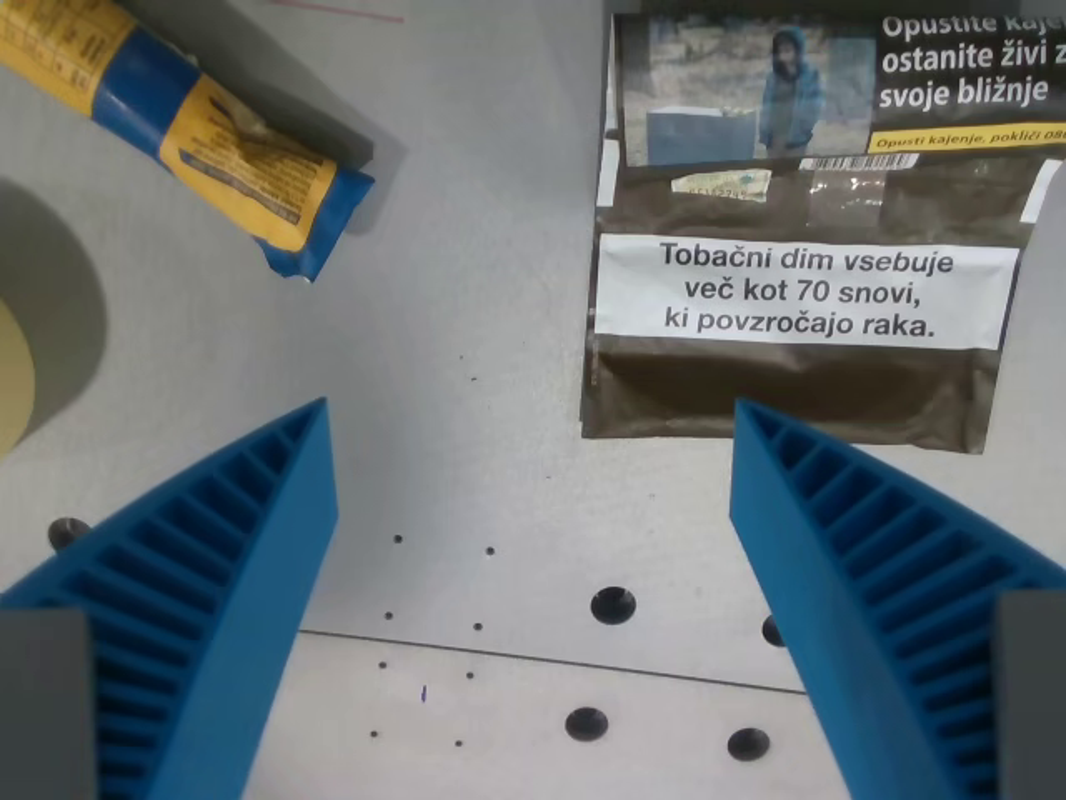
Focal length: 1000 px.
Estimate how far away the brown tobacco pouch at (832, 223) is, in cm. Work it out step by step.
True span ≈ 14.2 cm
Endpoints: (599, 214), (1030, 231)
Span in pixels = √((1030 − 599)² + (231 − 214)²) = 431 px
Distance from the camera = focal length × true span / span in pixels = 1000 × 14.2 / 431 = 32.9 cm
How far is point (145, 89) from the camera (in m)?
0.288
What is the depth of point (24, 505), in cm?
38.0
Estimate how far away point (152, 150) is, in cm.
29.7
